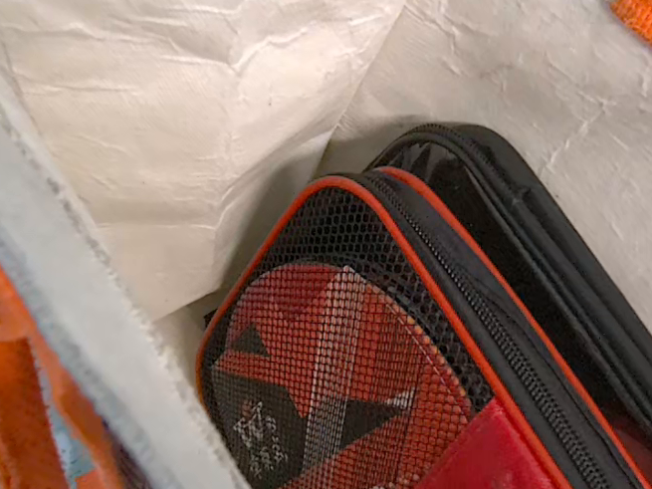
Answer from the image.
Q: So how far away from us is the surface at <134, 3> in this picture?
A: Around 15.1 centimetres
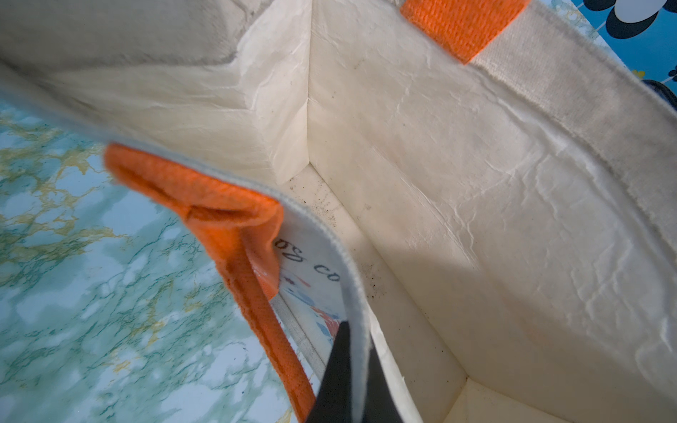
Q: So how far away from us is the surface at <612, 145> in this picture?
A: Around 10.1 centimetres
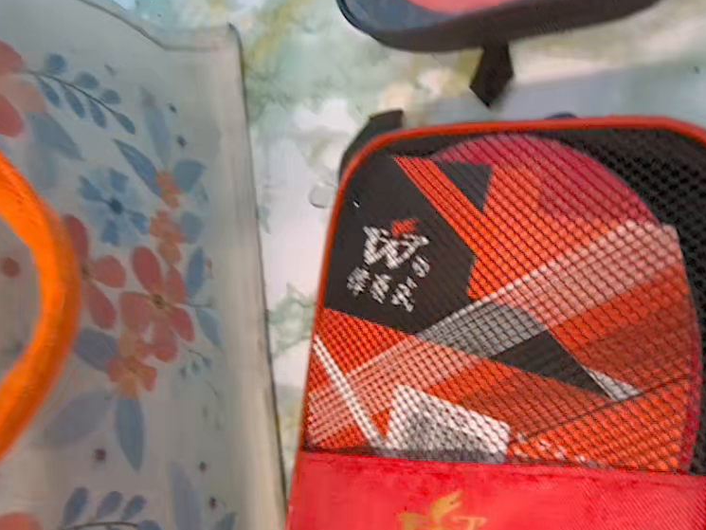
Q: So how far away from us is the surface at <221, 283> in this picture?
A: Around 32.5 centimetres
